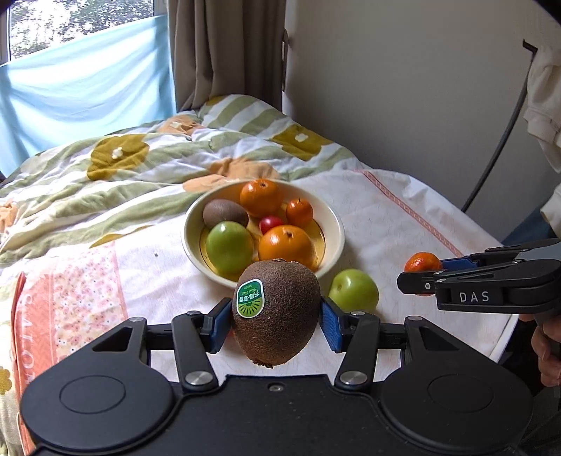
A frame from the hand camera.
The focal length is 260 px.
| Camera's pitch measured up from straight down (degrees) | 47° |
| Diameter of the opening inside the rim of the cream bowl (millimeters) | 193 mm |
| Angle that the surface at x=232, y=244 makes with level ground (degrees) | 44° |
